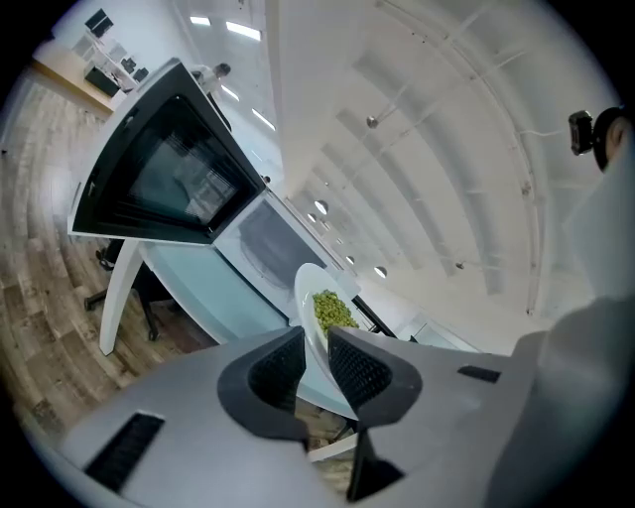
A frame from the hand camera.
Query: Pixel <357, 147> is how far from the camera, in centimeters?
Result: Approximately 324.0 cm
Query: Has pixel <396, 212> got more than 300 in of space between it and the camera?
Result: Nope
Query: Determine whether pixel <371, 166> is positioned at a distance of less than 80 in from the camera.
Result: Nope
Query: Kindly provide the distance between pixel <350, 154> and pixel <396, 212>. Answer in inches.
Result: Approximately 83.7 in
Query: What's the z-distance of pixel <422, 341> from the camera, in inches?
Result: Approximately 180.9 in
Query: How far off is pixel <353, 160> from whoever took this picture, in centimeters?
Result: Approximately 369.7 cm
